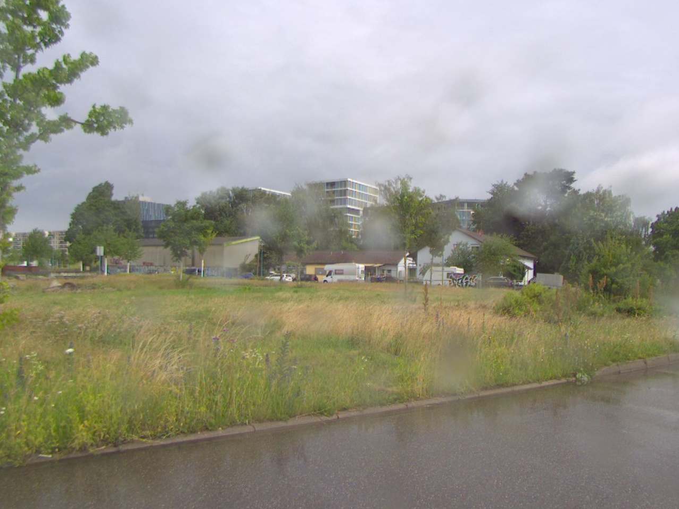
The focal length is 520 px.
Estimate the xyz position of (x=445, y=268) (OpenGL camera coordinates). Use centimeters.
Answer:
(1270, -169, -6331)

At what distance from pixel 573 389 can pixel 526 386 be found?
4.32ft

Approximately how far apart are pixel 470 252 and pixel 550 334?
59036 mm

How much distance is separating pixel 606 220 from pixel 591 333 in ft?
67.5

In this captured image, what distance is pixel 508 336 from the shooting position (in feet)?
32.5

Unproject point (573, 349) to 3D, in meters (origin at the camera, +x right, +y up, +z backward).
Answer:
(4.00, -1.57, -8.98)

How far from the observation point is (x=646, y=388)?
10011 millimetres

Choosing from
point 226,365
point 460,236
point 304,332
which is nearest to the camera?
point 226,365

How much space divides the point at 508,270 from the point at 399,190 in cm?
4640

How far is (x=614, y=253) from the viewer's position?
839 inches

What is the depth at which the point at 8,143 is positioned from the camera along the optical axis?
24.3 ft

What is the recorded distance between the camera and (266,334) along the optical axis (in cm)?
1083

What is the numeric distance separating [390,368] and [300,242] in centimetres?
3356

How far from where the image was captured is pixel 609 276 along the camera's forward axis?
844 inches

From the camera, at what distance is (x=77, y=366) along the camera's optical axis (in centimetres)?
551

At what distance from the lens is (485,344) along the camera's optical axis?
30.5 ft

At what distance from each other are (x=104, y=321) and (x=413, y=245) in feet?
220

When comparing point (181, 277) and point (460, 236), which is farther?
point (460, 236)

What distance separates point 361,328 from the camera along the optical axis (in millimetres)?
10058

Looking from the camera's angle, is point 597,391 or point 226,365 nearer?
point 226,365

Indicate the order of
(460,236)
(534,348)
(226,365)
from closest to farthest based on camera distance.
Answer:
(226,365), (534,348), (460,236)

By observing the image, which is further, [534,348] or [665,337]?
[665,337]

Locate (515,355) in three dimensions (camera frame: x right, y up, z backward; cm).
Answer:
(280, -155, -838)
